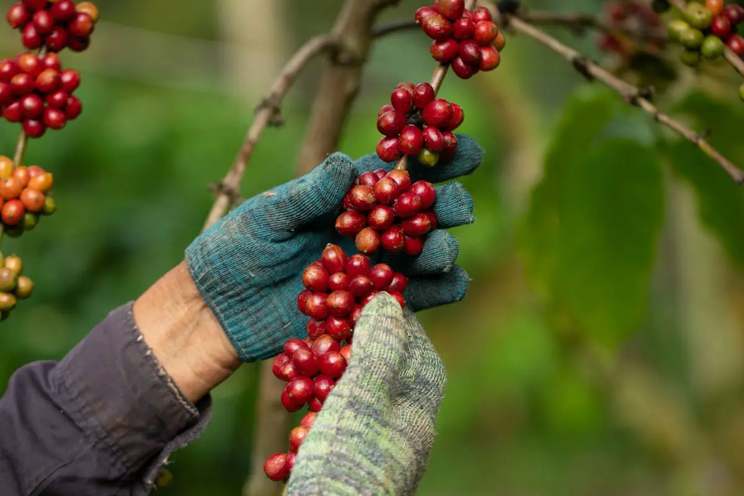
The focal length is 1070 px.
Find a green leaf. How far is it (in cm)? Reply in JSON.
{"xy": [595, 222], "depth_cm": 78.7}
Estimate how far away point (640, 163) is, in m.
0.77
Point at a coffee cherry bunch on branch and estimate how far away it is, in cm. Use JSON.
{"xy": [326, 335], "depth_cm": 62.3}
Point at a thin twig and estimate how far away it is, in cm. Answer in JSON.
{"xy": [263, 123], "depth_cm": 78.8}
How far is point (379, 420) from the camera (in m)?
0.58
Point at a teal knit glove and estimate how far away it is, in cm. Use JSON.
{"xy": [300, 235], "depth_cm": 69.7}
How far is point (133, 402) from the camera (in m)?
0.72
